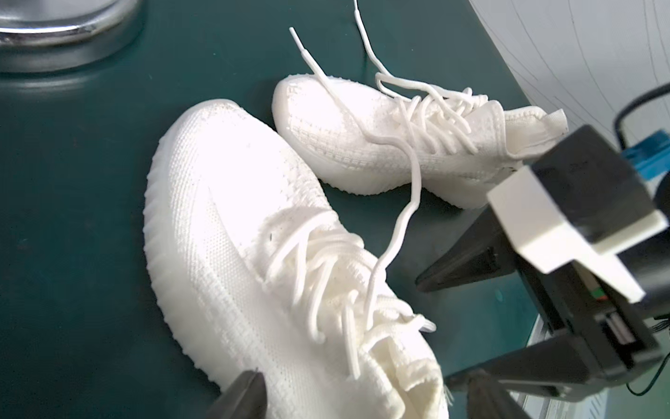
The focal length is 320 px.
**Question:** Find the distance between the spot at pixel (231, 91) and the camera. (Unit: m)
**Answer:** ~0.224 metres

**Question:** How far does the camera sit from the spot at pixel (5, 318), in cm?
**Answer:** ~13.4 centimetres

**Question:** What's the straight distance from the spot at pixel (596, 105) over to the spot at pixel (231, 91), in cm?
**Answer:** ~66.0 centimetres

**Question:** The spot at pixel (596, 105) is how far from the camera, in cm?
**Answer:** ~54.8 centimetres

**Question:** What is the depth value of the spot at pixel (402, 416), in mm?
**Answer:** ~125 millimetres

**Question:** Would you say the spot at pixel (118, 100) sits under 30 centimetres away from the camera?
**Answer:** yes

